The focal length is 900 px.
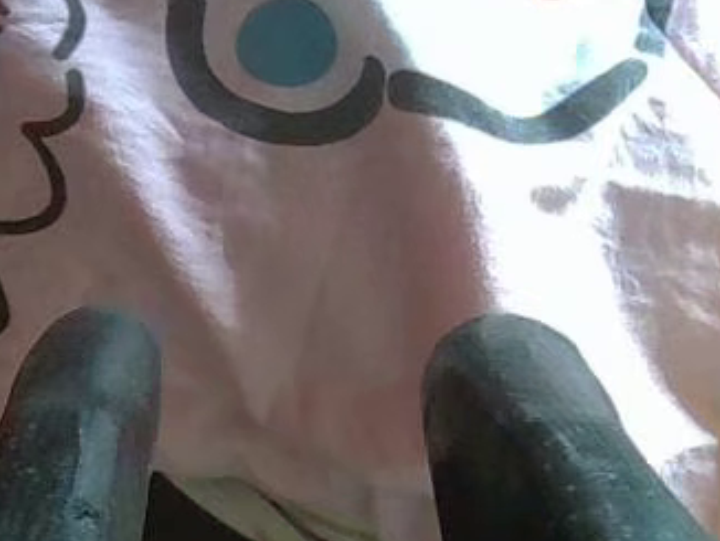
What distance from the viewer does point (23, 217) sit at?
24.3cm

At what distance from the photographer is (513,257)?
231 millimetres

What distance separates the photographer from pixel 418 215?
230 millimetres

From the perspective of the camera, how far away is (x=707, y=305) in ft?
0.83

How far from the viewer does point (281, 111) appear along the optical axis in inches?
9.34

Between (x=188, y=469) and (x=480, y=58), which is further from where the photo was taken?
(x=188, y=469)

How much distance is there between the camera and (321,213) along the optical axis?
23.6 centimetres

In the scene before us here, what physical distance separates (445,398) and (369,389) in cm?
14.2

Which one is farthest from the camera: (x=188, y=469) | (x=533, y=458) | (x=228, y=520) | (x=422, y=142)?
(x=228, y=520)

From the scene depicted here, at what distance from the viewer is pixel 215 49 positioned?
241 mm

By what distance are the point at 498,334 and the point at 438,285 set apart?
0.425ft

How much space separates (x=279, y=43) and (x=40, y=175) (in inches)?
2.94

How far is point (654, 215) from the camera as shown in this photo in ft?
0.83

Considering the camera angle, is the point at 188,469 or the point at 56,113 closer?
the point at 56,113

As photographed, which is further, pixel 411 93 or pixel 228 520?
pixel 228 520

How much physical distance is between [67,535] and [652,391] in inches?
8.34

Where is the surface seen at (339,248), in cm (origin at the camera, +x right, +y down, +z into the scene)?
(-0.6, -0.6, 23.6)

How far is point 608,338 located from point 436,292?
0.05 metres

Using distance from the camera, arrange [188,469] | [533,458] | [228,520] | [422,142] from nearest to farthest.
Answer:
[533,458] < [422,142] < [188,469] < [228,520]

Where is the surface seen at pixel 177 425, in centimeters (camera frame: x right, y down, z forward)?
(-5.6, 4.7, 26.7)

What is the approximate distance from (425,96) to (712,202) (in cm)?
8.5

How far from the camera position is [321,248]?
9.33 inches

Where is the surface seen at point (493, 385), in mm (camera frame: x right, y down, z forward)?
(13, 11, 89)
